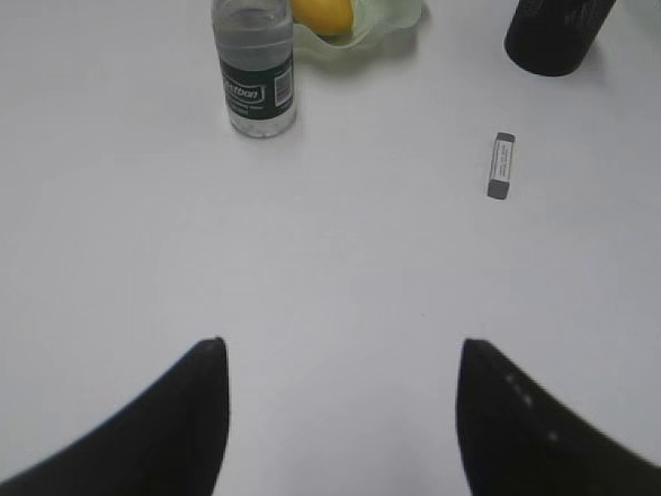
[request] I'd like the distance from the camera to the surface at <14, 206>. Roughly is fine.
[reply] I'd estimate 431 mm.
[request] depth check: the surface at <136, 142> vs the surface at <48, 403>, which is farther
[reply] The surface at <136, 142> is farther.
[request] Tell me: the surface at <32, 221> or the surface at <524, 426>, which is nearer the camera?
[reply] The surface at <524, 426>, I think.
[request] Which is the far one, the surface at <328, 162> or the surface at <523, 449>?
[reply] The surface at <328, 162>, it's more distant.
